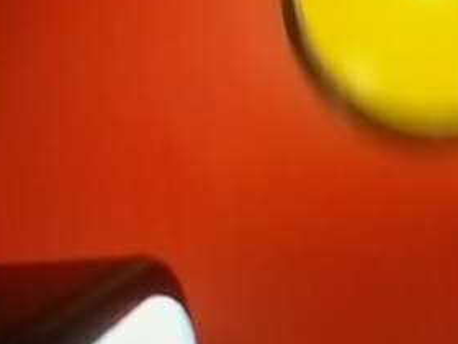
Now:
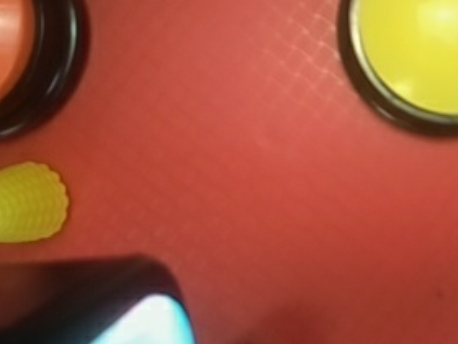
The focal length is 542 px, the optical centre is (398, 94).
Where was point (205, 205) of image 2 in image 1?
[107, 204]
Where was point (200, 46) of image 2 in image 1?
[111, 0]
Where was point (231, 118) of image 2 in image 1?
[145, 96]
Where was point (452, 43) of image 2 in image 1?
[430, 21]
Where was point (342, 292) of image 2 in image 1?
[273, 326]
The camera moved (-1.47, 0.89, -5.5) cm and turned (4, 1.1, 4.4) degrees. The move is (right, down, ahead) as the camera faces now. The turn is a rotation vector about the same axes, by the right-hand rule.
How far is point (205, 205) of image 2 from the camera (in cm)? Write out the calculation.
Same point in image 1: (107, 204)
Lens distortion: too large to triangulate
Estimated depth ~ 22.3 cm
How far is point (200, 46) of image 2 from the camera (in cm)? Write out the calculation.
Same point in image 1: (111, 0)
Lens distortion: too large to triangulate
Estimated depth ~ 22.7 cm
